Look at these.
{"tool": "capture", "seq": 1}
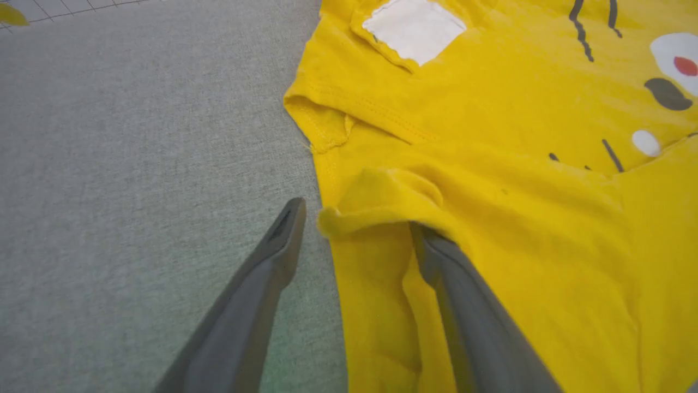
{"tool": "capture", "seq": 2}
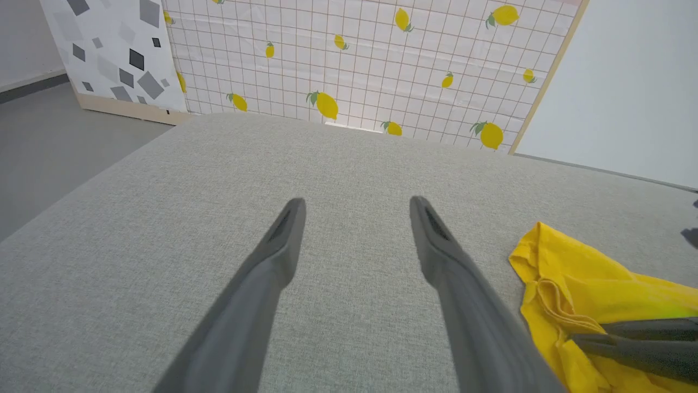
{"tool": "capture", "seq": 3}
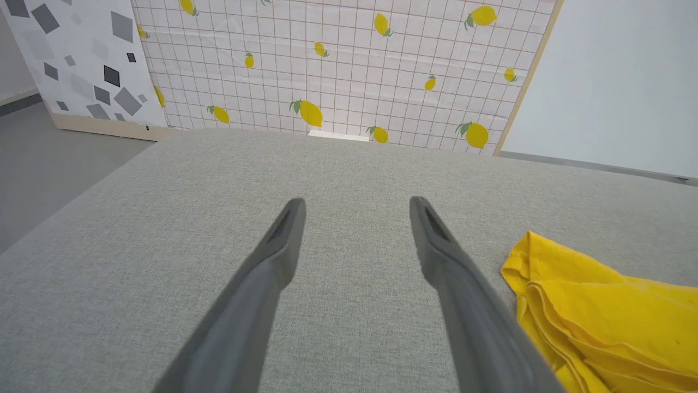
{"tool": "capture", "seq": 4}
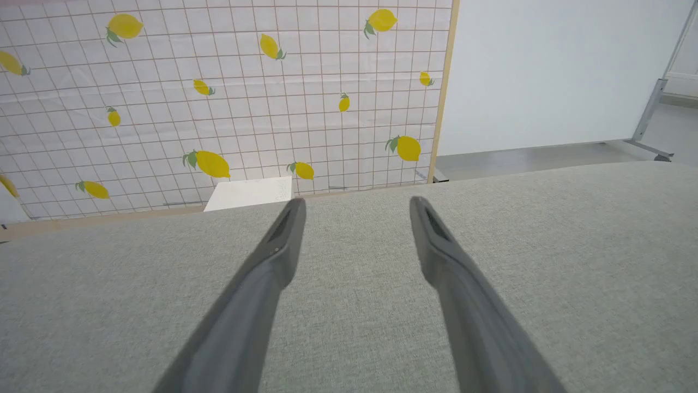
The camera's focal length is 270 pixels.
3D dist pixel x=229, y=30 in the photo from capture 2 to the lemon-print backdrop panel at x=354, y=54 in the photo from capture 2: 40.9 cm
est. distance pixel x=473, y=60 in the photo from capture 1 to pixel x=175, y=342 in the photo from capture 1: 20.9 cm
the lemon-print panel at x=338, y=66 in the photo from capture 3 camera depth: 83.2 cm
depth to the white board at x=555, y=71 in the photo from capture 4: 99.9 cm
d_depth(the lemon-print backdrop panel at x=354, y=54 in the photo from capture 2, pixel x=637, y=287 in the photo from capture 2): 64.7 cm
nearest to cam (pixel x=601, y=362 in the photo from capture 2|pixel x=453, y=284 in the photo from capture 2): pixel x=453, y=284 in the photo from capture 2
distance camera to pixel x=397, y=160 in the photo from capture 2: 37.4 cm
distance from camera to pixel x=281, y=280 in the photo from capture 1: 7.7 cm
